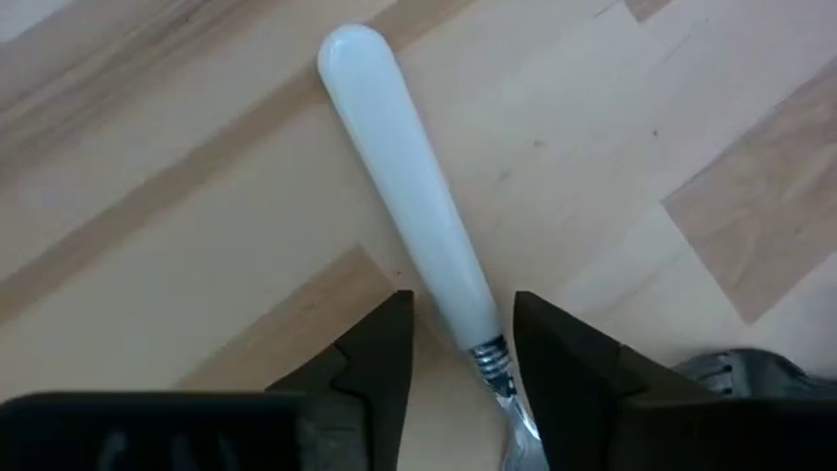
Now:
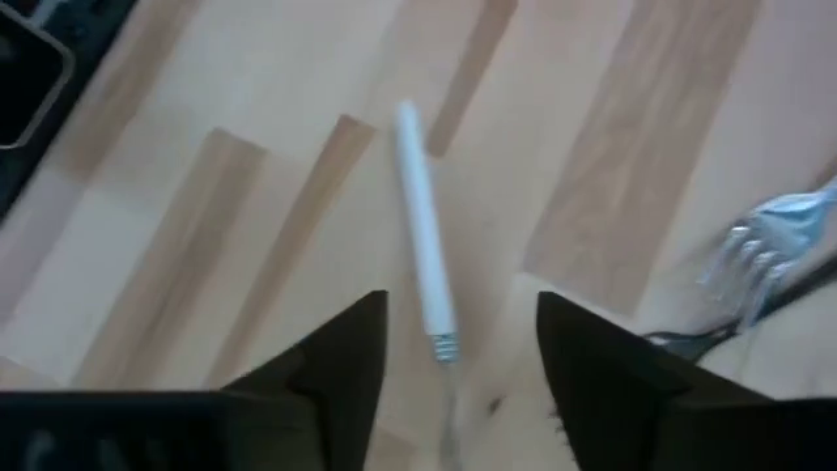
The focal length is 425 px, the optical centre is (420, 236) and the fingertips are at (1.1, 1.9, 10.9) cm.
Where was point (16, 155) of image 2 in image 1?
out of view
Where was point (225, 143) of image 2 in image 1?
out of view
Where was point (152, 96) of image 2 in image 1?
out of view
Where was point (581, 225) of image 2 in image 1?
[753, 190]
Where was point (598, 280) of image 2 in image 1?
[739, 264]
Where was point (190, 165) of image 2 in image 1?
out of view
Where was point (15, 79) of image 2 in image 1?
out of view
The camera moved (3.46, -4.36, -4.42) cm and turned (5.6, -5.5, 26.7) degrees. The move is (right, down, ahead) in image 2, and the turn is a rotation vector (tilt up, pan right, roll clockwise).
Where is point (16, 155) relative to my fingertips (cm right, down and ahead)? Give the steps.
Match in image 1: out of view, so can't triangulate
Depth ≈ 15.6 cm
Right of the camera ≈ -15.1 cm
Down from the camera ≈ -3.0 cm
From the fingertips = (right, down, depth) - fingertips = (-15.1, -3.0, 15.6) - (1.1, 1.9, 10.9) = (-16.2, -4.9, 4.7) cm
Is that point where the fingertips would close? no
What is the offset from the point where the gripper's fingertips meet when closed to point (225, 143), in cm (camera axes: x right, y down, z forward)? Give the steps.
Match in image 1: out of view, so can't triangulate
Depth ≈ 16.7 cm
Right of the camera = (x - centre x) × depth / focal length = (225 - 420) × 16.7 / 425 = -7.7 cm
Down from the camera = (y - centre y) × depth / focal length = (143 - 236) × 16.7 / 425 = -3.7 cm
From the fingertips = (right, down, depth) - fingertips = (-7.7, -3.7, 16.7) - (1.1, 1.9, 10.9) = (-8.8, -5.6, 5.8) cm
Is that point where the fingertips would close? no
